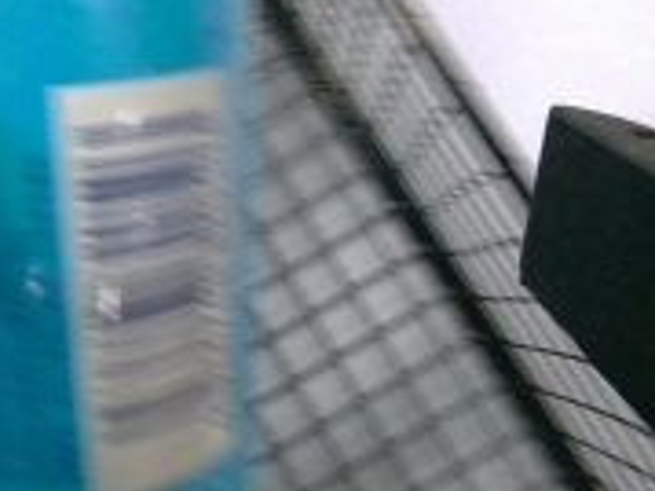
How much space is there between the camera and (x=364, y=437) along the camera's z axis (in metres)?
0.22

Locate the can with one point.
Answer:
(42,97)

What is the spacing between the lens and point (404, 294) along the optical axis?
0.22 metres

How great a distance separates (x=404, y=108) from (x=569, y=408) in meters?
0.09

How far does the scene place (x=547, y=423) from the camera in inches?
8.58

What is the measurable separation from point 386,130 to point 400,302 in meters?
0.05

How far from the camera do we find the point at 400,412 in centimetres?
21.8

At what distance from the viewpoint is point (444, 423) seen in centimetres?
21.8

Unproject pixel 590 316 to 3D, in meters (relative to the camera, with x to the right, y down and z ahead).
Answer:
(0.030, 0.008, 0.101)

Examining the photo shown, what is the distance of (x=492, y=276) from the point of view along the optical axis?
218mm

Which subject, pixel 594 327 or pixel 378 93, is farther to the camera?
pixel 378 93

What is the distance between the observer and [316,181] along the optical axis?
220 millimetres

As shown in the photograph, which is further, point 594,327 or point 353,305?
point 353,305

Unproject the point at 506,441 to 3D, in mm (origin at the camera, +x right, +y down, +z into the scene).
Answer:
(43, 49, 218)

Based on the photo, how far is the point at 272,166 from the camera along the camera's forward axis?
0.22 m

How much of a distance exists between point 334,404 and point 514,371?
4.6 cm

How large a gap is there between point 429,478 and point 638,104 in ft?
0.36
